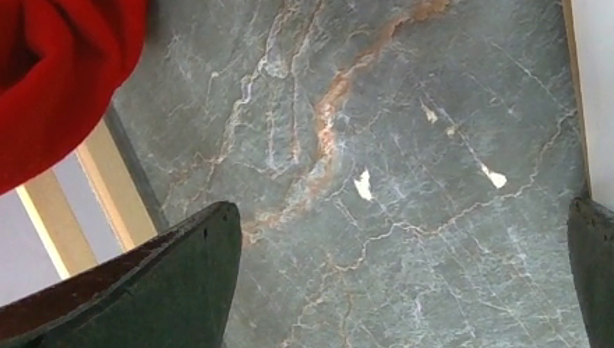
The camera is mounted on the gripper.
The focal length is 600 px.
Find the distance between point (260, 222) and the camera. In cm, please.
Approximately 23.8cm.
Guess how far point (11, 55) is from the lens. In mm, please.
Approximately 194mm.
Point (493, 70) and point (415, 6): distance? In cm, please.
Approximately 2.7cm.
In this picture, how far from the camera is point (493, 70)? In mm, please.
Approximately 143mm.
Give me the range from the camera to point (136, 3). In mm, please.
Approximately 214mm.
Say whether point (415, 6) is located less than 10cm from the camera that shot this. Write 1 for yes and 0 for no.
0
